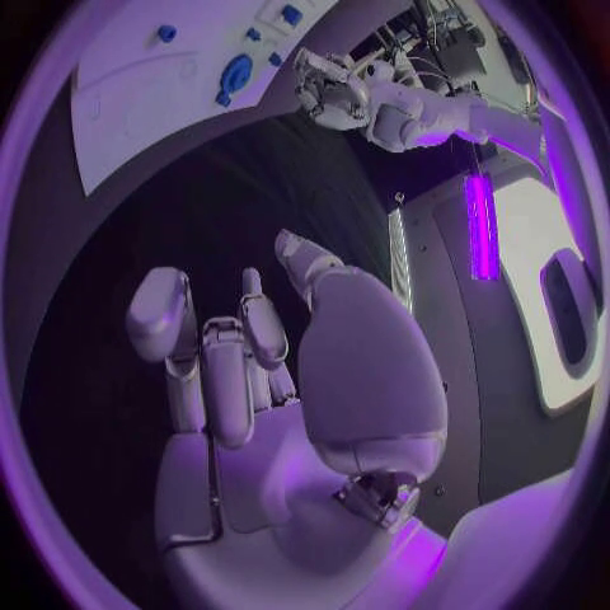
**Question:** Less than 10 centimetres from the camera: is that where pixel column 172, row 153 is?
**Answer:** Nope.

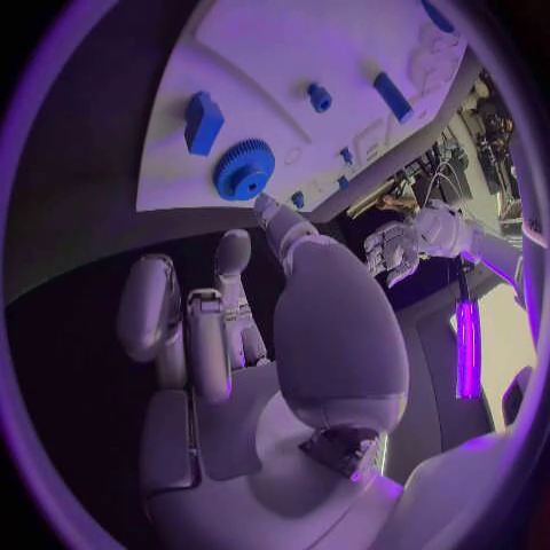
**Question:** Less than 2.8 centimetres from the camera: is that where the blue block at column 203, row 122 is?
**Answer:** Nope.

